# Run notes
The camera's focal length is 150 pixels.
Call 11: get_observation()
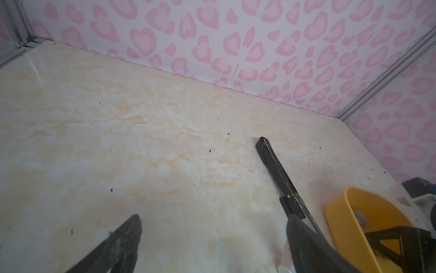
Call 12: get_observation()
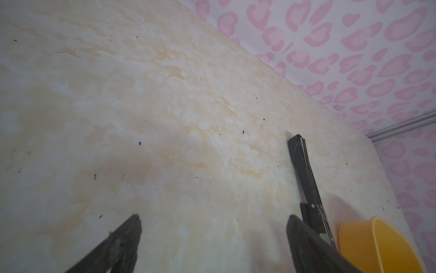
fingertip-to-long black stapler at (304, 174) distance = 29 centimeters
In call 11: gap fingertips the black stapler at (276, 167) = 28 centimeters
